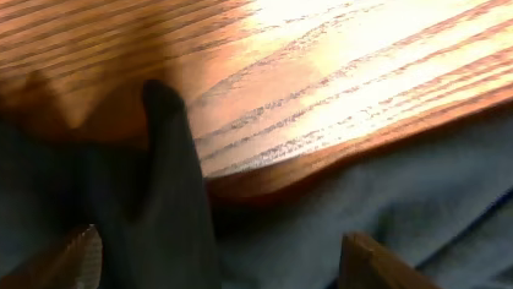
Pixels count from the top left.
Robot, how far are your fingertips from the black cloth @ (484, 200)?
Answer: 129 mm, roughly.
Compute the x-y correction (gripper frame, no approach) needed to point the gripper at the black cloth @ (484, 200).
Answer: Move 109 mm to the right and 35 mm down.
